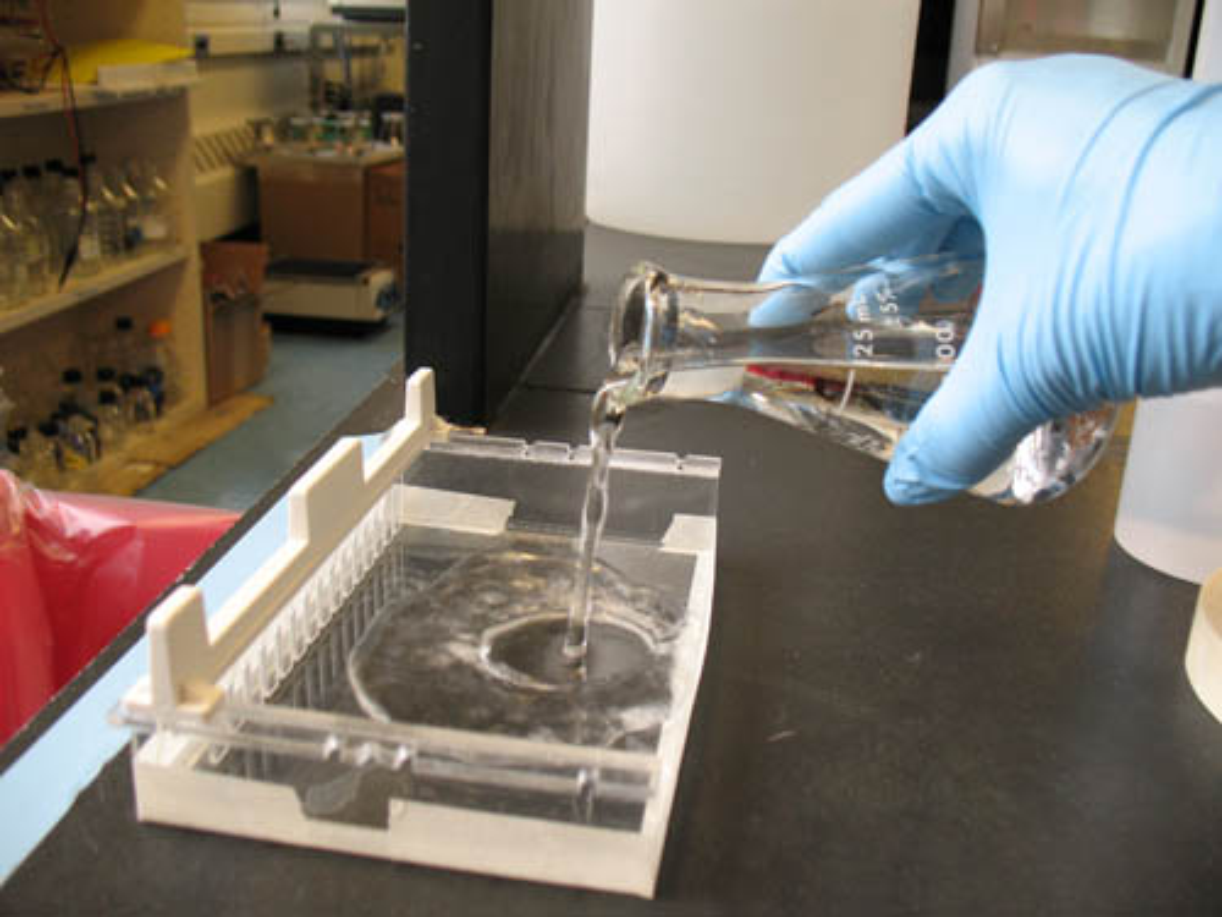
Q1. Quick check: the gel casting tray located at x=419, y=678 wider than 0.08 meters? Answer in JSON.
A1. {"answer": true}

